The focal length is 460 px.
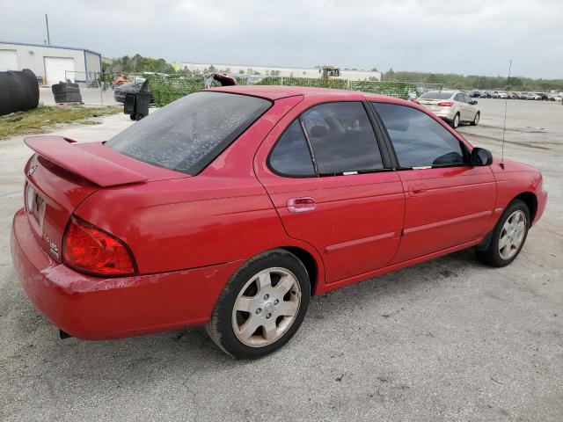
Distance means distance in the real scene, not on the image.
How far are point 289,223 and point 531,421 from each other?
1.59 m

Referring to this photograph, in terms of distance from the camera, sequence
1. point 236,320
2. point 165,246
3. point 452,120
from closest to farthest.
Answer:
point 165,246
point 236,320
point 452,120

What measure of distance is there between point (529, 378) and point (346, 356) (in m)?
1.05

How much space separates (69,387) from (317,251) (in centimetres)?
153

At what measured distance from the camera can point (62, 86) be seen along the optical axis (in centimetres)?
2291

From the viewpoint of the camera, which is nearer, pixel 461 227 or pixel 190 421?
pixel 190 421

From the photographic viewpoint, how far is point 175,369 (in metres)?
2.61

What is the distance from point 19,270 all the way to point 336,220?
183cm

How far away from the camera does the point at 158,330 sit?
7.62 ft

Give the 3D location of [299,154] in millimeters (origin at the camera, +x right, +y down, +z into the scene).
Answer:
(108, -340, 2764)

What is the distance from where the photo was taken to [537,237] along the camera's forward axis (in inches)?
208

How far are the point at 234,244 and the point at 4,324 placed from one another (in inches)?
68.4

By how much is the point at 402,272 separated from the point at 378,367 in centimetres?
158

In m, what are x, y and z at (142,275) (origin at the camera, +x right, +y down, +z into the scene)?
(-0.65, 0.30, 2.16)

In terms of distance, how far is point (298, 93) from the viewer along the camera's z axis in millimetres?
2953

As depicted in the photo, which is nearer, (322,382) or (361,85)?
(322,382)

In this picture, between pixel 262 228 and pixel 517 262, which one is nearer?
pixel 262 228

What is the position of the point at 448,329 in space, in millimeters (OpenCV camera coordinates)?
(1150, 816, 3184)

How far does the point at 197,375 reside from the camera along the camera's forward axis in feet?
8.42

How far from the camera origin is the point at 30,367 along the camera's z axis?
2561 mm

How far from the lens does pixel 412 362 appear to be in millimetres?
2770

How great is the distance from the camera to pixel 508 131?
18.2 meters

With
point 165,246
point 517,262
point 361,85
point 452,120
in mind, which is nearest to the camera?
point 165,246
